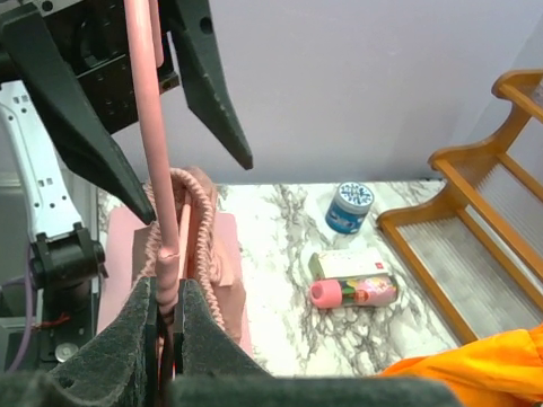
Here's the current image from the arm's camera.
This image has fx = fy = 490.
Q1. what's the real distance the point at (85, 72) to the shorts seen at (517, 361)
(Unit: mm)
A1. 281 millimeters

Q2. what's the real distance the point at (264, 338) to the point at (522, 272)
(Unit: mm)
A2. 480 millimeters

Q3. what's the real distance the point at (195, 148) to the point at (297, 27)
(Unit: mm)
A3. 269 millimeters

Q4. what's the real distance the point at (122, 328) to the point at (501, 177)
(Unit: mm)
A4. 923 millimeters

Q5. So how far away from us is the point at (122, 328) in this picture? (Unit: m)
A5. 0.096 meters

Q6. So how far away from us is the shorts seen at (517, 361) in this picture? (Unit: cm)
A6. 29.1 centimeters

